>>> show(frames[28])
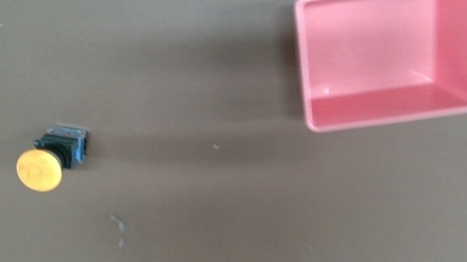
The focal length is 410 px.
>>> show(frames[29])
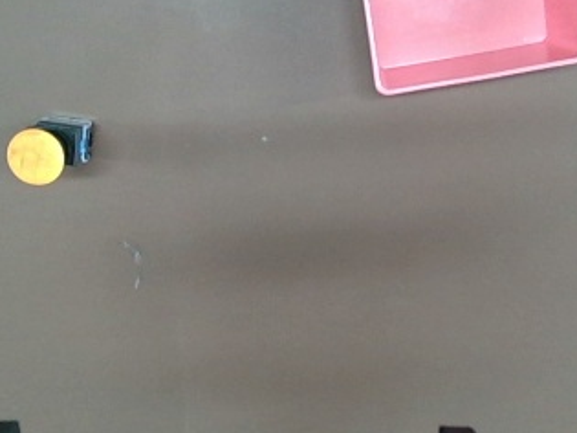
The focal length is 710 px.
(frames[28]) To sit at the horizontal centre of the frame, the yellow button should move right.
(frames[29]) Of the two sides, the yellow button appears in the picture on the left.
